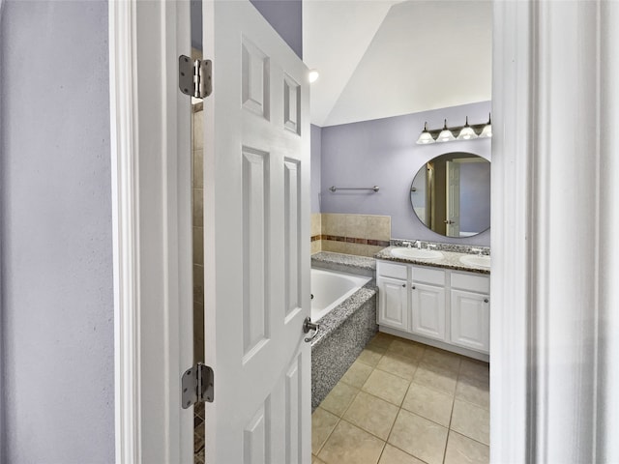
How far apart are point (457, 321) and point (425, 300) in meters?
0.30

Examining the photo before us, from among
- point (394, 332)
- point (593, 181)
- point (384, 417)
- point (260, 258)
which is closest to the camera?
point (593, 181)

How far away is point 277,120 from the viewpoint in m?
0.95

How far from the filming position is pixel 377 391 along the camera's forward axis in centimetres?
203

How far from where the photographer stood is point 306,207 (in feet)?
3.77

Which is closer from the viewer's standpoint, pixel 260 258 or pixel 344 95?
pixel 260 258

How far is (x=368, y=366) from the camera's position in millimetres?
2330

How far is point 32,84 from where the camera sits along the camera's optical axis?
88 centimetres

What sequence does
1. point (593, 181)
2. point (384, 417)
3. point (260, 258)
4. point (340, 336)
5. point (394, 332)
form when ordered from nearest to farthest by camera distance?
point (593, 181)
point (260, 258)
point (384, 417)
point (340, 336)
point (394, 332)

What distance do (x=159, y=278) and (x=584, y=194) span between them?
704mm

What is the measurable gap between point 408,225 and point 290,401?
8.28 ft

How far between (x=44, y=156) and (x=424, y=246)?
3.06 m

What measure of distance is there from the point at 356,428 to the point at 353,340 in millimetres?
736

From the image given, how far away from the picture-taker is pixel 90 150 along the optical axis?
2.25 ft

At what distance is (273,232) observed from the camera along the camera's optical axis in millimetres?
928

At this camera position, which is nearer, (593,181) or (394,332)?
(593,181)

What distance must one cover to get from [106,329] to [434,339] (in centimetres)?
264

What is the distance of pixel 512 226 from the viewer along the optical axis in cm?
26

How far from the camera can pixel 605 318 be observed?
0.22 m

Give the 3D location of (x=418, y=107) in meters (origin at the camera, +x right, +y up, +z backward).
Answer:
(1.16, 1.32, -2.94)

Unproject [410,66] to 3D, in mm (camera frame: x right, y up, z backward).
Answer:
(924, 1516, -2520)

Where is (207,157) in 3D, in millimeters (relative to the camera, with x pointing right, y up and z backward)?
(-251, 185, -679)

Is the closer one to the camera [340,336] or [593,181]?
[593,181]
